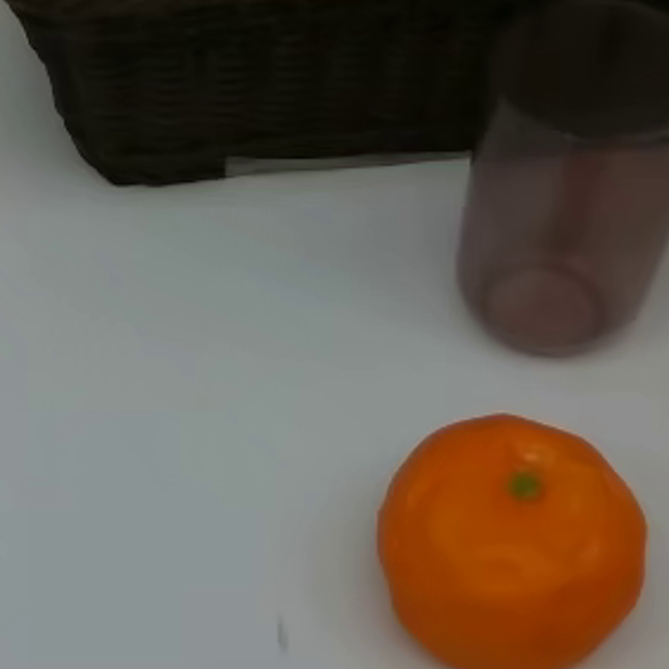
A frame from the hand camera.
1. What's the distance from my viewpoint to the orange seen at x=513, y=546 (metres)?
0.392 metres from the camera.
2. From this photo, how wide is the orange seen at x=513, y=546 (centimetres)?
About 7.4 centimetres, judging by the image.
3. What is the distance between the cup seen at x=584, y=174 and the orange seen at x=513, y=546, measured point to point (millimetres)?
It's about 118 millimetres.
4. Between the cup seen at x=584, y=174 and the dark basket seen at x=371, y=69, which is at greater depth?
The dark basket.
